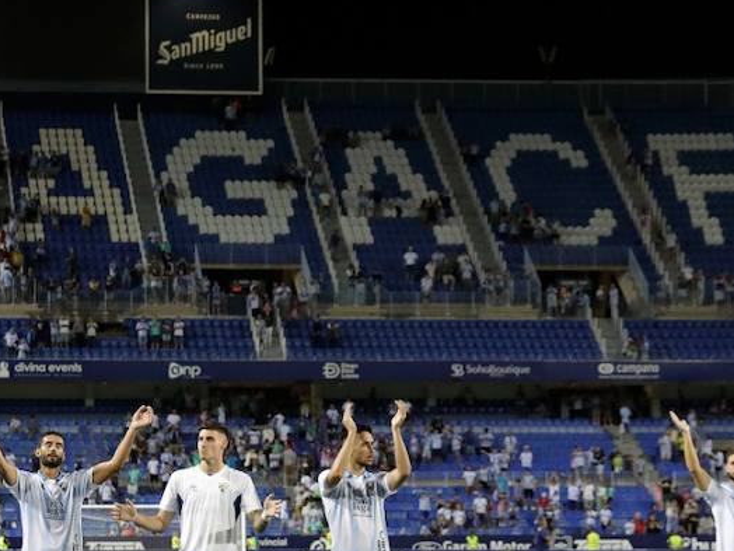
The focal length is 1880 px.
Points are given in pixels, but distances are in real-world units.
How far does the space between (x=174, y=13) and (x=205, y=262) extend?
36.6 ft

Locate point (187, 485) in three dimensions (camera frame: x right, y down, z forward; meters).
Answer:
(-1.56, 1.83, 16.29)

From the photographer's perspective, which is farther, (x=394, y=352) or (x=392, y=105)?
(x=392, y=105)

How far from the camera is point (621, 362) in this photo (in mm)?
66316

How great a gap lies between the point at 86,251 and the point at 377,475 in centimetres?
5334

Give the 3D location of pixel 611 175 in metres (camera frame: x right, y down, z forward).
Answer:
(9.82, -3.99, 78.10)

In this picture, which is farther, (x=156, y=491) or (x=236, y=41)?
(x=236, y=41)

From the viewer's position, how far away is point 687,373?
6669 cm

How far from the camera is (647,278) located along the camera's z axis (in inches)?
2884

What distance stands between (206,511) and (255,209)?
5725cm

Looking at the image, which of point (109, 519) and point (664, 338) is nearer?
point (109, 519)

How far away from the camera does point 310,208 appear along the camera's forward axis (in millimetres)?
73923

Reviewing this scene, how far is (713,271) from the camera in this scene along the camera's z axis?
241ft

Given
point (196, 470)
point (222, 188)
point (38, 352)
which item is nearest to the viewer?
point (196, 470)

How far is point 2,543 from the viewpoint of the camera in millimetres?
53671

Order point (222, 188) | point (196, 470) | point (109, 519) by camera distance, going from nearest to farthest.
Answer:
point (196, 470), point (109, 519), point (222, 188)

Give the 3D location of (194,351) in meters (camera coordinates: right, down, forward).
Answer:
(-5.94, 2.60, 64.51)

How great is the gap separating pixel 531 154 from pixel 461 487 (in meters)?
21.1

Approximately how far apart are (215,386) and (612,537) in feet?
49.3

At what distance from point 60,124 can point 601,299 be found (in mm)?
23047

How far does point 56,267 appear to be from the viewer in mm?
68143

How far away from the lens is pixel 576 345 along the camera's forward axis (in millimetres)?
68143

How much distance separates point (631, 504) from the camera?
201ft
